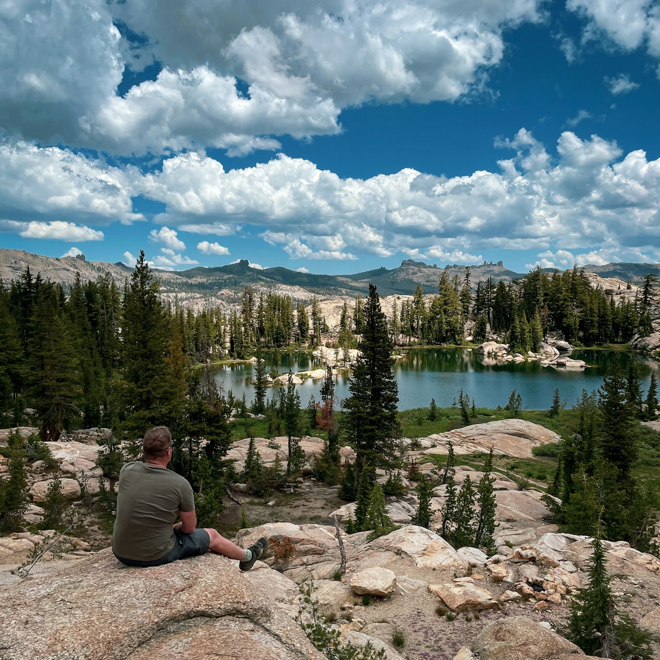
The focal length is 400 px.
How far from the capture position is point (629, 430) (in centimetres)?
3947

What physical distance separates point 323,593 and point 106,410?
3992 centimetres

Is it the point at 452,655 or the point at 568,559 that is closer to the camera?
the point at 452,655

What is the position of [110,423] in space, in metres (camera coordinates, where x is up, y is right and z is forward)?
(-9.67, -22.73, 41.31)

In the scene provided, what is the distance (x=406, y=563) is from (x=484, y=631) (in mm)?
4143

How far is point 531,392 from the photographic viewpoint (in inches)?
2776

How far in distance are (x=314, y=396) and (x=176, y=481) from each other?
7025 cm

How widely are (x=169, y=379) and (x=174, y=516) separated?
2110 cm

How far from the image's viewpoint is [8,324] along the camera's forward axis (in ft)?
138

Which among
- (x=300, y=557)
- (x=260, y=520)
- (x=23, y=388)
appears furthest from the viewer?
(x=23, y=388)

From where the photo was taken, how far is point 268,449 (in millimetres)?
35188

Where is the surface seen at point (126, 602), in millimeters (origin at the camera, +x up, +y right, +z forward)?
(-3440, -2568, 5047)

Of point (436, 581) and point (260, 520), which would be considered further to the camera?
point (260, 520)

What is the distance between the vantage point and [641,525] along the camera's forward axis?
57.5 feet

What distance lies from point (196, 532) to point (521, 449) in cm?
3984

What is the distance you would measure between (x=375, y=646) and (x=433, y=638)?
6.60ft

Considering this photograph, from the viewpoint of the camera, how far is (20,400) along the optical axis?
138 feet

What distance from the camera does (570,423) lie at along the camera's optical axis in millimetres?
35188

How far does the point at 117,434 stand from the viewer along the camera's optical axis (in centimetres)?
2394

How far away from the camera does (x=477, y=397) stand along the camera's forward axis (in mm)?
67438

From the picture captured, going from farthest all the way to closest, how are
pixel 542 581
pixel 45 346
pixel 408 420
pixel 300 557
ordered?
1. pixel 408 420
2. pixel 45 346
3. pixel 300 557
4. pixel 542 581

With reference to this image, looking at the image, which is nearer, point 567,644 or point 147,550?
point 147,550

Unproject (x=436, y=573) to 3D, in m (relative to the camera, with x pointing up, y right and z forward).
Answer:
(-7.58, 3.33, 12.45)
